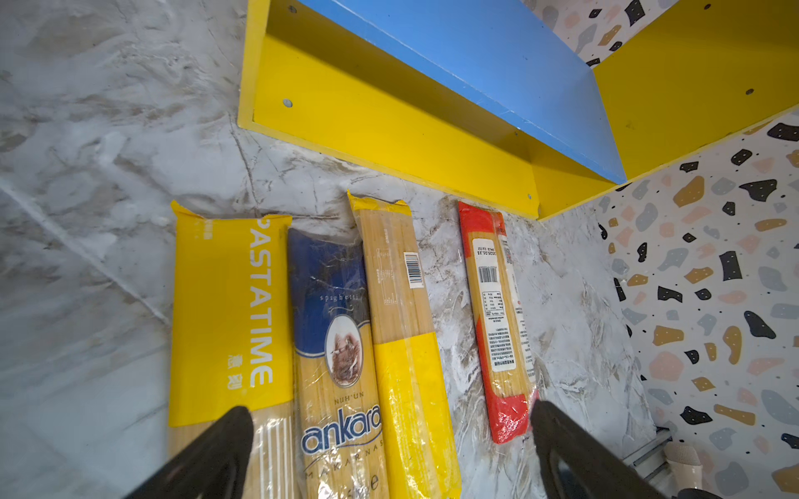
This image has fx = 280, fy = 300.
Robot self-check: advance 6.6 cm in gripper direction; still short of the barcoded yellow bag at 231,316? Answer yes or no.

yes

Left/right offset of the barcoded yellow bag at 231,316 with respect to the end effector?

Best guess: 12 cm to the left.

